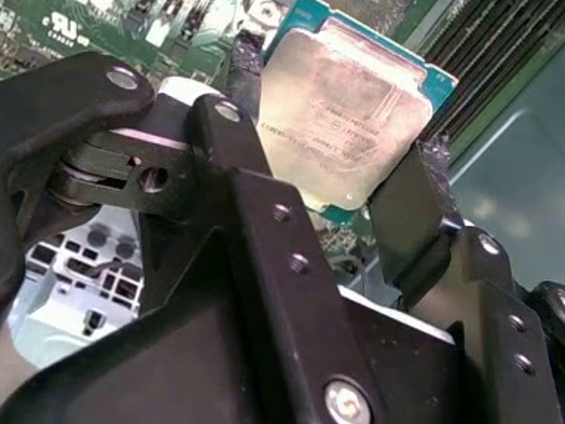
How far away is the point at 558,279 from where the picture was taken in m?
0.197

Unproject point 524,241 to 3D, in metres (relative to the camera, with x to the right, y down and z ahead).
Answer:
(0.090, 0.011, 0.219)

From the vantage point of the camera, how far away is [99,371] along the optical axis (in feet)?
0.198

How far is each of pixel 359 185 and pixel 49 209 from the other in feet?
0.271

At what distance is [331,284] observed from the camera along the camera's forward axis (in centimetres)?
7.9

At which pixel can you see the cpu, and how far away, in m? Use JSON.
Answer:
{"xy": [351, 115], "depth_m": 0.142}

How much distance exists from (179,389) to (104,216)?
0.278 metres

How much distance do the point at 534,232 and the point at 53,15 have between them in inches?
8.28

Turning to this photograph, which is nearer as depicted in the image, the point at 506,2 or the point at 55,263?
the point at 506,2

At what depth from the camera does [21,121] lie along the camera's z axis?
3.19 inches

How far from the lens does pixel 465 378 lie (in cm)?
8.7

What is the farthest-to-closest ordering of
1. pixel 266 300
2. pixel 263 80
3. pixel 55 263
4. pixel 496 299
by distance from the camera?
pixel 55 263 → pixel 263 80 → pixel 496 299 → pixel 266 300

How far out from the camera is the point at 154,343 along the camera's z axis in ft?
0.218

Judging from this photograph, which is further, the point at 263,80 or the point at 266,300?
the point at 263,80

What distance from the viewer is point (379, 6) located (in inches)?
9.06

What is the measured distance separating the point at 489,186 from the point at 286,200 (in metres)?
0.184

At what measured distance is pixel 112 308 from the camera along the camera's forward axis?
242 millimetres

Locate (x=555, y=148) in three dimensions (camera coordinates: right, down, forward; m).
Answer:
(0.105, -0.025, 0.224)
